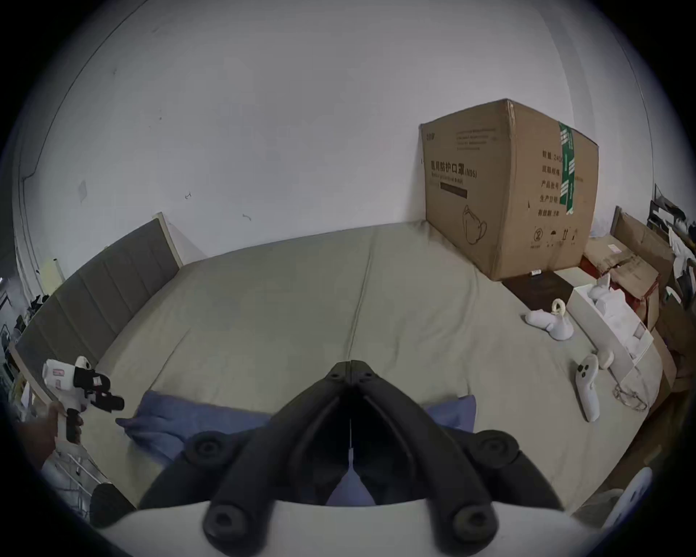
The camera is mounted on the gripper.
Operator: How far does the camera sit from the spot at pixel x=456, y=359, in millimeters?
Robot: Roughly 325mm.
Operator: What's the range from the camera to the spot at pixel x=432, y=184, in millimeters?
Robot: Roughly 836mm.
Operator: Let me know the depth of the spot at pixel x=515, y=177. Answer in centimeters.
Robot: Roughly 34.8cm.
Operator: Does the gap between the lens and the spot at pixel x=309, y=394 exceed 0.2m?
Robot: No.
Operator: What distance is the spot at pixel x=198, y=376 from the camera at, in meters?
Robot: Roughly 0.350m.
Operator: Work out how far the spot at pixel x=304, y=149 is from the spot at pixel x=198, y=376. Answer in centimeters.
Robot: Roughly 95.4cm.
